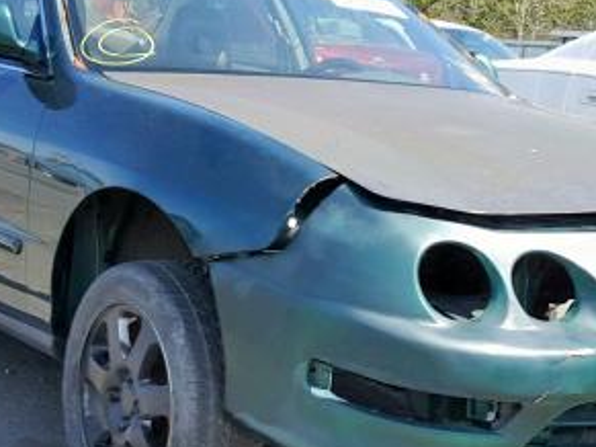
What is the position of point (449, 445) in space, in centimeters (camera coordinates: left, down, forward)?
(-31, 45, 255)

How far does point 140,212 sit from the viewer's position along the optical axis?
10.9 feet

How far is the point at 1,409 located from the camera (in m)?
4.09

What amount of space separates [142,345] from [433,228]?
86 centimetres

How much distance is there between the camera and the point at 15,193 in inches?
141

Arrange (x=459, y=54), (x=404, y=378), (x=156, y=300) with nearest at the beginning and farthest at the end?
(x=404, y=378) → (x=156, y=300) → (x=459, y=54)

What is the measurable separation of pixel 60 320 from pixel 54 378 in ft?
3.20

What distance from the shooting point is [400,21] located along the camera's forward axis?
4487 millimetres

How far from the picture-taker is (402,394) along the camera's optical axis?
103 inches

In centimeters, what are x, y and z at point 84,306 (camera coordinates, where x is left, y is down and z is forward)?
(54, 21, 325)

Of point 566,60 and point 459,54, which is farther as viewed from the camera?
point 566,60

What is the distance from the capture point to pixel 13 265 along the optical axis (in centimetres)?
363

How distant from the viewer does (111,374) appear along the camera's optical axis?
3193 millimetres

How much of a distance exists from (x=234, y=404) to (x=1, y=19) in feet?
4.82

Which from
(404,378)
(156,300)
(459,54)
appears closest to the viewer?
(404,378)

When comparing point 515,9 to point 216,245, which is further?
point 515,9

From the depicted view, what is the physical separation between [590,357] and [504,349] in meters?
0.19

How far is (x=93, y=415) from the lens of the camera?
329cm

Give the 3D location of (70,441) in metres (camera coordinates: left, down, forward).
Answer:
(0.60, 0.58, 3.35)

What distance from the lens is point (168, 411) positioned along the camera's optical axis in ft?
9.70

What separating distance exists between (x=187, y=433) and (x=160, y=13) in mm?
1466

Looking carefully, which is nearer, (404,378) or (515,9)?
(404,378)

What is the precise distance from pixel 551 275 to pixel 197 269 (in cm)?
86
